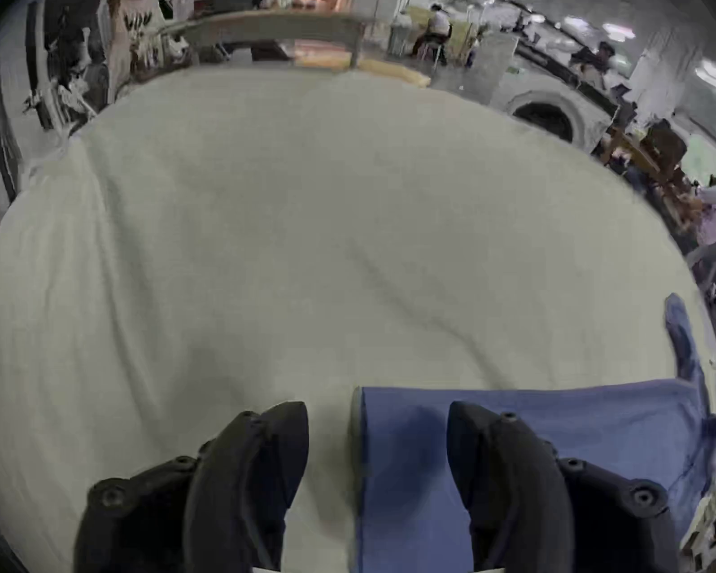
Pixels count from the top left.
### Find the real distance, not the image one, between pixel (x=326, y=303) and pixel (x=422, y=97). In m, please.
The distance is about 0.526 m.

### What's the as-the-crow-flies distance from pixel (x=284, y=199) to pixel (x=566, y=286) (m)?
Roughly 0.268 m in a straight line.

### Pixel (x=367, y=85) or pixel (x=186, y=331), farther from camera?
Pixel (x=367, y=85).

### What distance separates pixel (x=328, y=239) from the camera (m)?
Maybe 0.177 m.

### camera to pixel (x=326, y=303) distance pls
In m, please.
Roughly 0.151 m from the viewpoint.

